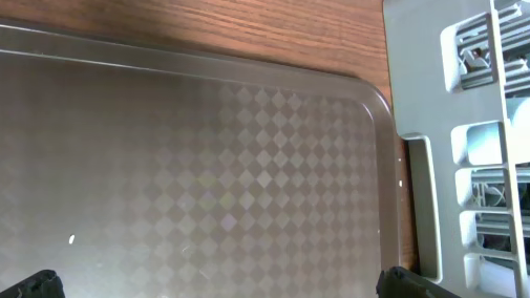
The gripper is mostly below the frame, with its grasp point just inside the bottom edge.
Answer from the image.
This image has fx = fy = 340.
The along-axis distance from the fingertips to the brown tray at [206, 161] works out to 17.9 centimetres.
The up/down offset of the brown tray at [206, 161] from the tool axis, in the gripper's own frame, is 4.5 centimetres down.
